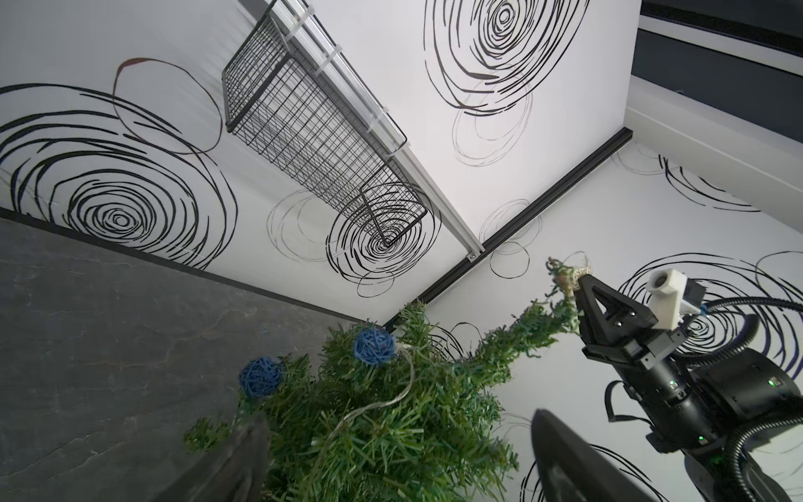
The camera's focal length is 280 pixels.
Is the blue ball @ (260, 375) to the gripper's left or to its right?
To bring the tool in line with the blue ball @ (260, 375), nudge it left.
how much further forward from the jaw tips to the blue ball @ (260, 375)
Moving straight along its axis, the tool tip reaches the level of the blue ball @ (260, 375) after 0.093 m.
